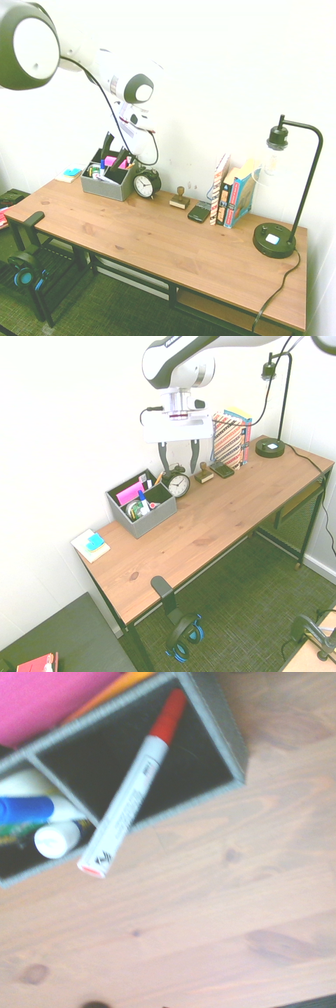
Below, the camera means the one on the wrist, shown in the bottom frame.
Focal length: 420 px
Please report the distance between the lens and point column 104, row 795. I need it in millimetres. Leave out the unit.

266

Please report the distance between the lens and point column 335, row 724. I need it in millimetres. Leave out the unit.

283

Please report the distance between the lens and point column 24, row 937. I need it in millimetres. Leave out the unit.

410

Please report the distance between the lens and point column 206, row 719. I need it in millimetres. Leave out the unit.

206

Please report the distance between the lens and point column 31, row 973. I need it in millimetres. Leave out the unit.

427

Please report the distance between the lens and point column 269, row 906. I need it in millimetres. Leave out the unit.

350

